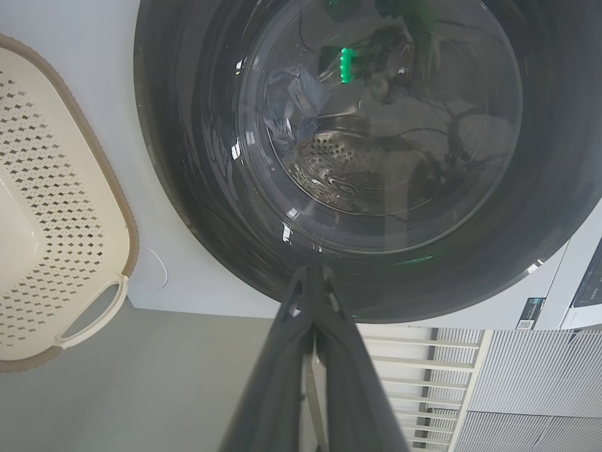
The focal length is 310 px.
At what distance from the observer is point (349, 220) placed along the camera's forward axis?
394 mm

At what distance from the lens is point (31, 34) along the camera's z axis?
0.329 m

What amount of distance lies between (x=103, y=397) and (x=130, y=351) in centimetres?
7.8

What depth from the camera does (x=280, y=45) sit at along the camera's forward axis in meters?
0.304

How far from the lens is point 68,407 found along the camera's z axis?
1.495 ft

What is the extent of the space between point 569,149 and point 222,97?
328mm

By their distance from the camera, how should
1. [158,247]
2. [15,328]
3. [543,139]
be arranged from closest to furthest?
[543,139]
[15,328]
[158,247]

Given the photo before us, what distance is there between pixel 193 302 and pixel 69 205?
0.223 metres

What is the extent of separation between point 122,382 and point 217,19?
58.9cm

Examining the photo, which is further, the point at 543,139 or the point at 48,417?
the point at 48,417

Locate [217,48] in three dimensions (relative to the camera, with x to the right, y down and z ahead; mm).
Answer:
(-76, -162, 276)

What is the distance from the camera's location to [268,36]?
0.296m

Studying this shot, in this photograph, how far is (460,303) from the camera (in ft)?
1.163

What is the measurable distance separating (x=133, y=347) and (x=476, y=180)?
2.003 feet

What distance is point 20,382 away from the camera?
0.396m

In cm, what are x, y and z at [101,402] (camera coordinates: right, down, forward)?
(-32.3, 28.8, 51.0)

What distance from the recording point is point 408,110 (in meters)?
0.311

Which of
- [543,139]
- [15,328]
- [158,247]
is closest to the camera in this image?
[543,139]

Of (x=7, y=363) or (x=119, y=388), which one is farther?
(x=119, y=388)

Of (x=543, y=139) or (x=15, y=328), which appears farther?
(x=15, y=328)

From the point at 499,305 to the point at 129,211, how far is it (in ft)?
1.675

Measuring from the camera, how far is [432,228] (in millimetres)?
350

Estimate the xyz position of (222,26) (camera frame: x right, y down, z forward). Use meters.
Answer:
(-0.069, -0.176, 0.266)
